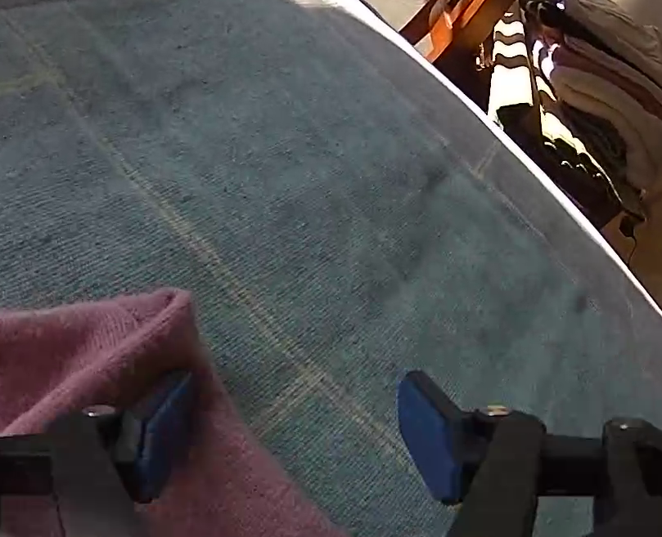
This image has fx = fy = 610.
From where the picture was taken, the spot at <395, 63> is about 38.4 cm away.
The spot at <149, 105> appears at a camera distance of 22.8 cm.
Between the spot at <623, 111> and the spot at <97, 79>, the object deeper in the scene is the spot at <623, 111>.
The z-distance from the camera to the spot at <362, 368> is 21.3 cm.
